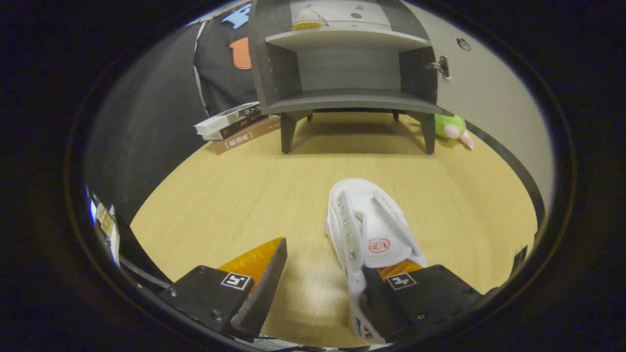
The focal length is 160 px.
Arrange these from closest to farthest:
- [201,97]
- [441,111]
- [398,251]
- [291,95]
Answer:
1. [398,251]
2. [441,111]
3. [291,95]
4. [201,97]

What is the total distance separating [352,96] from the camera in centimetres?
27.9

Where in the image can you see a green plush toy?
[452, 128]

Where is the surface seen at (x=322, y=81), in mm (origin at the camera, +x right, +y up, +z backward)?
(14, 372, -421)

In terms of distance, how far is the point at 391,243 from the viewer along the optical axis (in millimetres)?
132

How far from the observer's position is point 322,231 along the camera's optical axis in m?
0.19

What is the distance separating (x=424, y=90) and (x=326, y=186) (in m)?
0.34

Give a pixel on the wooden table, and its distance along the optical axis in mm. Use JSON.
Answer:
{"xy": [234, 195], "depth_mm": 263}

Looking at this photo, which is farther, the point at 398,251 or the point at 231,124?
the point at 231,124

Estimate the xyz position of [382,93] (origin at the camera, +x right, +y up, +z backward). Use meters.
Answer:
(0.157, 0.248, -0.311)

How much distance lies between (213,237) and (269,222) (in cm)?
9.3

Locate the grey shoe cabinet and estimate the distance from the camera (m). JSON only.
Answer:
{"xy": [349, 73], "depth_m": 0.388}

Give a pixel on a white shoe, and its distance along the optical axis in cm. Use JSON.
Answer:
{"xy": [374, 230], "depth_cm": 15.3}

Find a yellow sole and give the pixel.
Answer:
[308,20]

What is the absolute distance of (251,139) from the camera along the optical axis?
0.47 metres

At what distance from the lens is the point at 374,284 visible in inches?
2.89

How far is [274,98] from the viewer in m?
0.27

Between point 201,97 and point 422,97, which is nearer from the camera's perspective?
point 422,97

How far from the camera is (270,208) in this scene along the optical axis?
0.756 feet

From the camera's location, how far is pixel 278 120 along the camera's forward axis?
496 millimetres

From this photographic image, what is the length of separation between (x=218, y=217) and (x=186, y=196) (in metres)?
0.15

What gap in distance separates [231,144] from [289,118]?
0.24 m
